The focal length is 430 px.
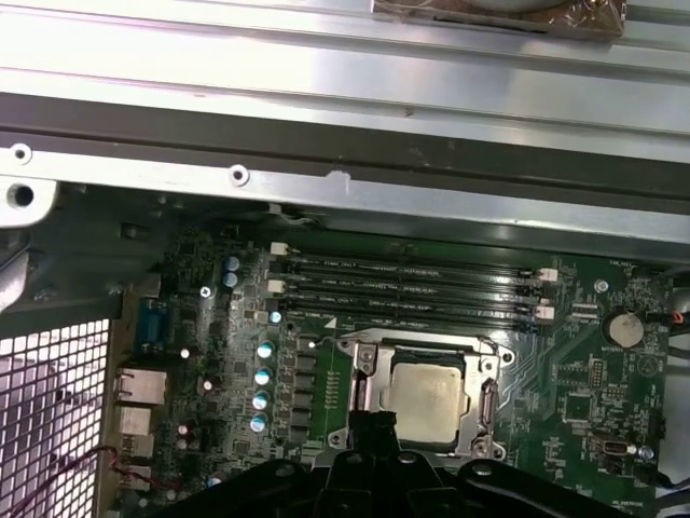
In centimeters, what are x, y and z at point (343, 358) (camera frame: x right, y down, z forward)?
(0.1, 5.4, 24.5)

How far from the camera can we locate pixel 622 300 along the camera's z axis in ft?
0.816

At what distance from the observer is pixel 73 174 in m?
0.097

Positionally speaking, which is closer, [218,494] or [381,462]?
[218,494]

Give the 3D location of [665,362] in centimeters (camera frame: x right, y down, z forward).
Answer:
(19.0, 5.8, 24.9)

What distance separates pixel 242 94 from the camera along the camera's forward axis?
0.273 meters

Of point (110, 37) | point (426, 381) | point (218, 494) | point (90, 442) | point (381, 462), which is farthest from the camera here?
point (110, 37)

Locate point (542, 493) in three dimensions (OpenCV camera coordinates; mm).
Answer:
(46, 52, 96)

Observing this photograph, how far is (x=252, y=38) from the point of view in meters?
0.272

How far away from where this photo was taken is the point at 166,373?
0.217m

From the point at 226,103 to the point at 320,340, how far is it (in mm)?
161

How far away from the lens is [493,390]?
0.241 meters

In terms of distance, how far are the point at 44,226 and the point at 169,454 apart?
0.175m

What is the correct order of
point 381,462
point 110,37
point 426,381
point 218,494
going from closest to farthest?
point 218,494, point 381,462, point 426,381, point 110,37

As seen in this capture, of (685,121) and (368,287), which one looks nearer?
(368,287)

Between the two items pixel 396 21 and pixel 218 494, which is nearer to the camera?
pixel 218 494

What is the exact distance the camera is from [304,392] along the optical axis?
24.1 centimetres

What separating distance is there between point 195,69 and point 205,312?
6.09 inches

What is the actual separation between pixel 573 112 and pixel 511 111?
40 millimetres

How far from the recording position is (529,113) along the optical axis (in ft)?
0.904

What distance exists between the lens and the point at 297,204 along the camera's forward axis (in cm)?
10.0

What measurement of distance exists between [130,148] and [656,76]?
0.323 metres

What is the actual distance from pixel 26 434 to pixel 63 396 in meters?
0.021
